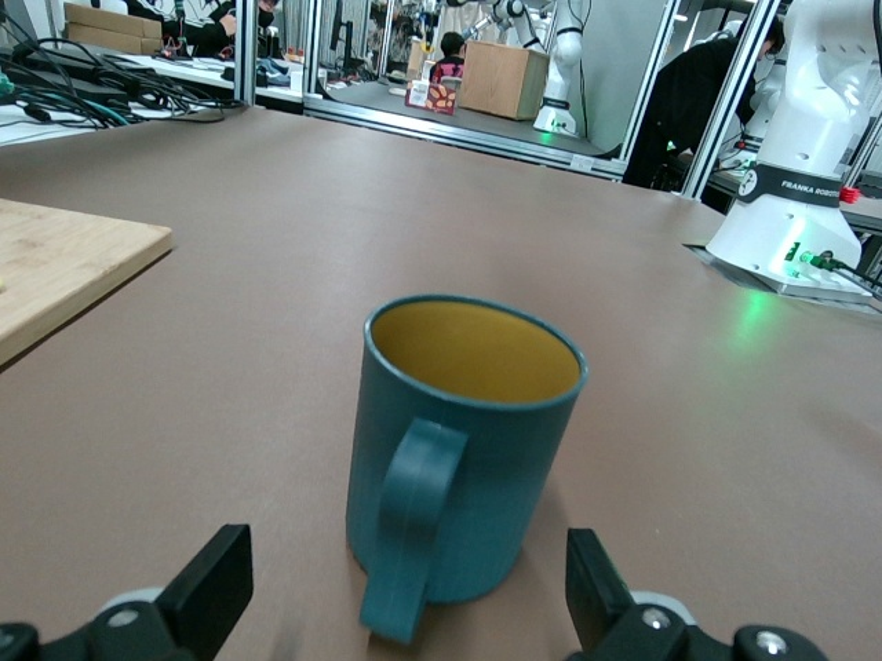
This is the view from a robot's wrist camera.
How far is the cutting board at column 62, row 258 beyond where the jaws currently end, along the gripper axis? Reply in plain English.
20.1 cm.
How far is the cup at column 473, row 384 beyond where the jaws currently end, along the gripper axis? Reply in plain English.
6.9 cm.
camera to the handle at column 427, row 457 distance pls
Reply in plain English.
Its depth is about 14.8 cm.
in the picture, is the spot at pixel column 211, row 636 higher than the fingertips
No.
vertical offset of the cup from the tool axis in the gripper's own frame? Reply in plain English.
Go 3.6 cm up.
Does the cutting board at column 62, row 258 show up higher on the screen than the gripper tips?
Yes.
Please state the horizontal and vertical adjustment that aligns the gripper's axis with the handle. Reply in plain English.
0.6 cm right and 3.0 cm up, roughly.
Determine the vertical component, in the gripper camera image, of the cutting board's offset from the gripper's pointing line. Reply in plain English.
Target offset 9.8 cm up.
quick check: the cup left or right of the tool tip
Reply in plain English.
That's right.
